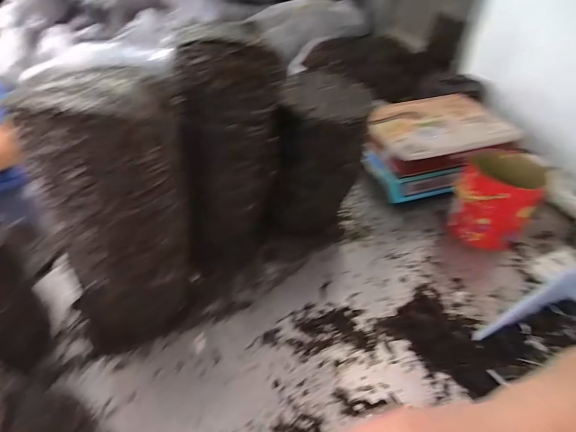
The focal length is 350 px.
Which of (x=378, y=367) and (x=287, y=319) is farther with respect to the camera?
(x=287, y=319)

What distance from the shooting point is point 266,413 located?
55.7cm

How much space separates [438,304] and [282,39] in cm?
124.2

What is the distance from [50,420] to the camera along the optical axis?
410 mm

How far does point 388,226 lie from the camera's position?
0.974m

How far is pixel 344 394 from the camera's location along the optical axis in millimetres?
586

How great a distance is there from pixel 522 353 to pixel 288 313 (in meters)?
0.421

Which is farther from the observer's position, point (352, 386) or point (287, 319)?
point (287, 319)

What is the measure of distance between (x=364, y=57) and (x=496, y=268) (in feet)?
2.782

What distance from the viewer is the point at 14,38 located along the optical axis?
1.829 metres

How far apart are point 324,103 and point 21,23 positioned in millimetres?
2154

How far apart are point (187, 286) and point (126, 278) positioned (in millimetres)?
192

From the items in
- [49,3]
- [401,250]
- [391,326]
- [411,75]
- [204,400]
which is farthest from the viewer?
[49,3]

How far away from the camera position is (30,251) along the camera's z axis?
79.1cm

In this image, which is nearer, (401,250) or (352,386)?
(352,386)

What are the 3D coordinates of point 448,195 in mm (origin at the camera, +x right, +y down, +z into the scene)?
(400, -52, 876)

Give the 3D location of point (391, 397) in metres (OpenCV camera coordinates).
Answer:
(0.171, 0.299, 0.581)

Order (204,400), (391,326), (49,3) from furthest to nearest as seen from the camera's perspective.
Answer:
(49,3), (391,326), (204,400)

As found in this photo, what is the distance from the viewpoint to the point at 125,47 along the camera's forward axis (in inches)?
59.18

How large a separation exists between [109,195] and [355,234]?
1.957ft

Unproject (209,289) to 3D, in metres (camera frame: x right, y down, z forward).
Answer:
(-0.165, 0.153, 0.736)

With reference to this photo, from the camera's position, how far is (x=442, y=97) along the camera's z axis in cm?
110.1

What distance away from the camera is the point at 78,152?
41.8 cm
